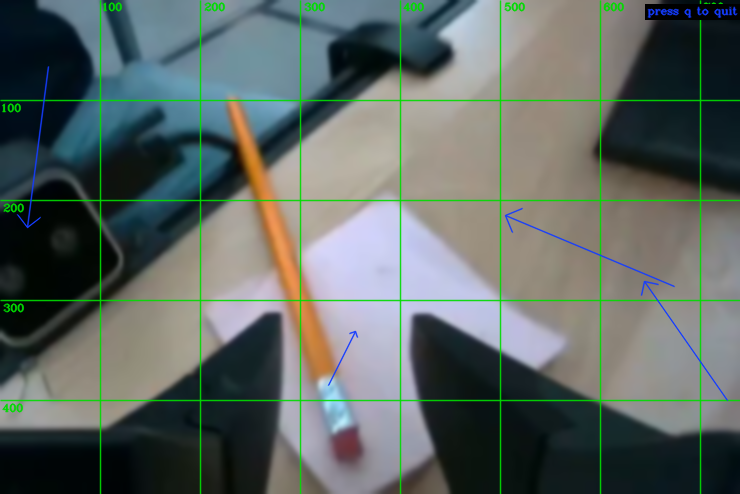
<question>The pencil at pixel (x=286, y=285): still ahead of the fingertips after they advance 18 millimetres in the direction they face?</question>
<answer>yes</answer>
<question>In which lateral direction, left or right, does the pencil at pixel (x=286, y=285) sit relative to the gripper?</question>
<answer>With the gripper as reference, the pencil at pixel (x=286, y=285) sits to the left.</answer>
